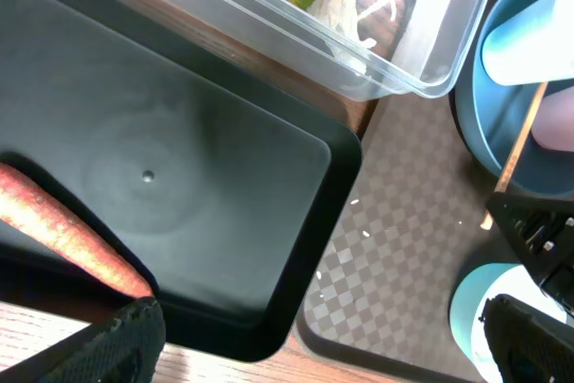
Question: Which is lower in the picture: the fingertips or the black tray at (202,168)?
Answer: the fingertips

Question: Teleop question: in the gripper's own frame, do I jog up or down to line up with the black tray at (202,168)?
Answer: down

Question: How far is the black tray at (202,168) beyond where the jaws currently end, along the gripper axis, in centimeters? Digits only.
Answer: 17.2

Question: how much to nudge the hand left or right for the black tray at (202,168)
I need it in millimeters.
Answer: 90 left

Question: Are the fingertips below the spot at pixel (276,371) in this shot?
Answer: no

